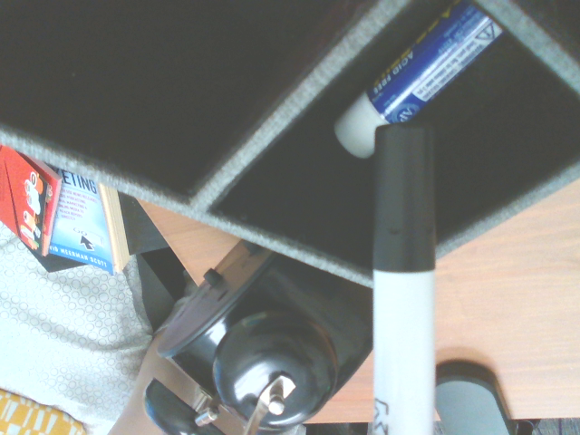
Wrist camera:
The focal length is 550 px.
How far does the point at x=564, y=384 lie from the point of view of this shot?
29.2 cm.

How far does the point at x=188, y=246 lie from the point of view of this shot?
28.9 cm.

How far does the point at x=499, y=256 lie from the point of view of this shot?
25.2 cm.

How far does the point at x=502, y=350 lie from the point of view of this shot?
28.8 cm.

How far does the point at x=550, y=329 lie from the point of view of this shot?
27.2 cm.

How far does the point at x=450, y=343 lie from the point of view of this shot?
29.4 cm.

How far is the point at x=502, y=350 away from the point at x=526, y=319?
2.6 cm.

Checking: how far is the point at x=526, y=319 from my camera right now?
27.1 cm.

